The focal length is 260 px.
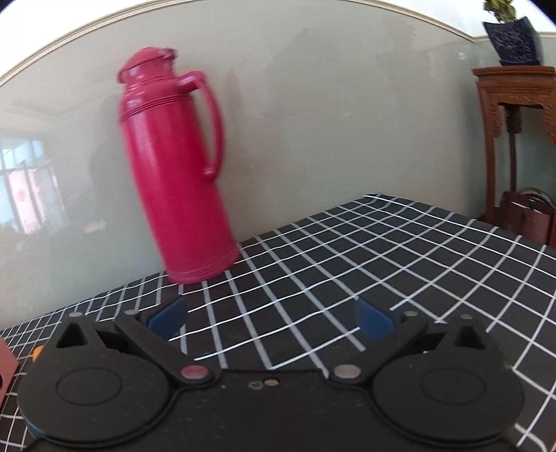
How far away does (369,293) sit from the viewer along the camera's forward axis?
26.6 cm

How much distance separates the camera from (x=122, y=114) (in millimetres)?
307

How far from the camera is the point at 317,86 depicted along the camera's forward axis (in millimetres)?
490

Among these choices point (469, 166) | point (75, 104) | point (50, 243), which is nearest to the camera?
point (75, 104)

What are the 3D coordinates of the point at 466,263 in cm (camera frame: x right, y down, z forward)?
(23.6, 3.3, 24.9)

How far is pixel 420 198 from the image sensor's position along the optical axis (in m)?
0.669

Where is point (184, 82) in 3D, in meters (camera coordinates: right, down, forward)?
(-0.127, -0.219, 0.307)

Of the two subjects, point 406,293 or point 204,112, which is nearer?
point 406,293

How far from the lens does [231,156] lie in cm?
47.4

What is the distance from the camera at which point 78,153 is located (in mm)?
370

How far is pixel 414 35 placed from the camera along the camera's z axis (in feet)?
1.737

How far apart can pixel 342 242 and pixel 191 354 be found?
27.4 centimetres

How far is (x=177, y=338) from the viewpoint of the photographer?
267mm

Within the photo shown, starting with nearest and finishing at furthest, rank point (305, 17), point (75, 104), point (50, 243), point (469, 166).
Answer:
point (75, 104) < point (50, 243) < point (305, 17) < point (469, 166)

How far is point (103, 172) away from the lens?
39.9 centimetres

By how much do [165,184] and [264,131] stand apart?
0.774 ft

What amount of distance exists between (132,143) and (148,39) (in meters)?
0.250

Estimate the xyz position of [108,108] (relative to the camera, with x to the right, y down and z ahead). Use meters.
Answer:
(-0.308, -0.240, 0.369)

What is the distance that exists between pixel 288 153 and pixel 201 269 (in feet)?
0.953

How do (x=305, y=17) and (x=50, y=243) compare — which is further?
(x=305, y=17)

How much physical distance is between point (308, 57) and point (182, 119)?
334 mm

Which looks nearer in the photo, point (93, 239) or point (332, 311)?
point (332, 311)

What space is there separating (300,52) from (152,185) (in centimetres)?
41.6
